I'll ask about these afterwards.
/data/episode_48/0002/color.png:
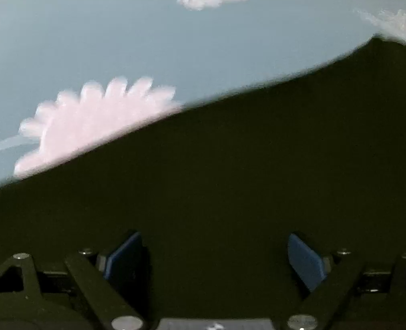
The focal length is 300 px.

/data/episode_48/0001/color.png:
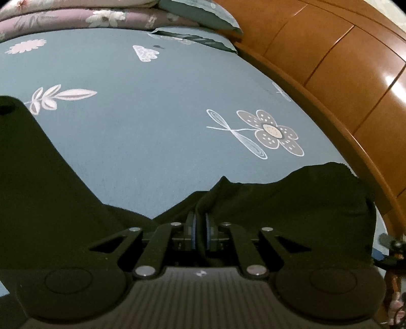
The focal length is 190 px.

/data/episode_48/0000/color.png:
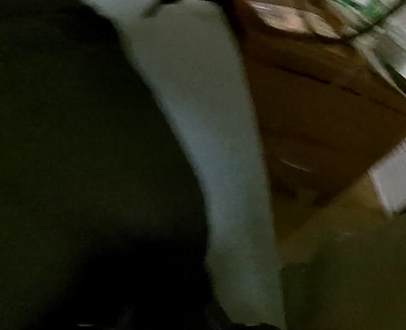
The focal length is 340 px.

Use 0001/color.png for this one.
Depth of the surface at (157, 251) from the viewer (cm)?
The surface at (157, 251) sits about 7.3 cm away.
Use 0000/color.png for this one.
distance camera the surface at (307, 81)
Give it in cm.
I'd estimate 50.4 cm.
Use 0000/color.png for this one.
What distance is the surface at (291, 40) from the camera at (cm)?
About 44.8 cm.
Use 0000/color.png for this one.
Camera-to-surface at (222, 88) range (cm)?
It's about 39.0 cm away.
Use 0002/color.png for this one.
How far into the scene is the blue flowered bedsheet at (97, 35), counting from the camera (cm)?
That's 33.4 cm.
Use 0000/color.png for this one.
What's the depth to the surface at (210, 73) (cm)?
Its depth is about 39.9 cm.
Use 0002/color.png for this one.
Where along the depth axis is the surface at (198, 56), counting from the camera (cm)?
The camera is 29.5 cm from the surface at (198, 56).
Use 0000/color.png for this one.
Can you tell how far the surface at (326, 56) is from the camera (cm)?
Approximately 46.5 cm.
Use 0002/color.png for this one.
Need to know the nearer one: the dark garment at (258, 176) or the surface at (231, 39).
The dark garment at (258, 176), I think.
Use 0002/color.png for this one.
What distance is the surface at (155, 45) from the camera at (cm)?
Roughly 31.2 cm.
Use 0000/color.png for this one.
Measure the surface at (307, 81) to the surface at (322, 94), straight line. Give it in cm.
Straight line: 4.4 cm.
